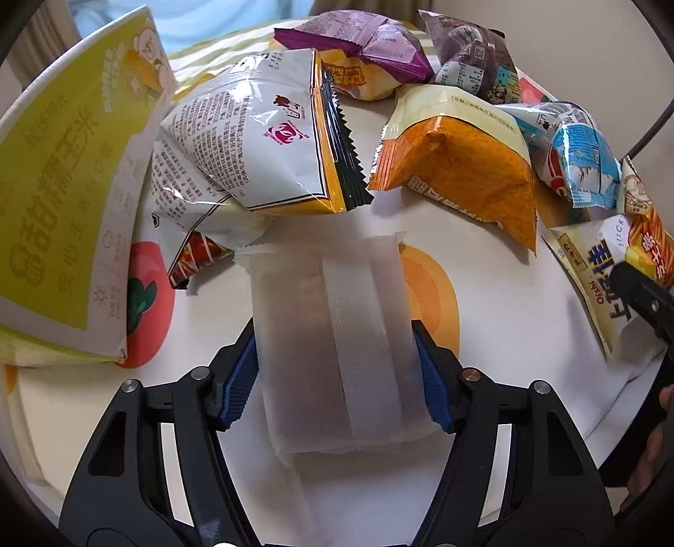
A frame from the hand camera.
Which has the lower depth value, the spot at (511, 343) or the spot at (461, 226)?
the spot at (511, 343)
What's the depth to the spot at (491, 163) in meters? A rough figure will do.
0.11 m
Check whether the distance from the camera to the spot at (383, 207) is below 0.06 m. Answer yes or no.
no
How far from the camera would you say the spot at (397, 360) is in meters? A rough figure will do.
0.09 m
Estimate depth: the spot at (327, 219). Give it in meters. A rough figure will do.
0.14 m
depth from camera for the spot at (509, 158)
Give it in meters. A rough figure will do.
0.10 m
What is the direct line distance between the spot at (397, 360) and the spot at (327, 219) in meters? A rough figure will do.
0.08 m
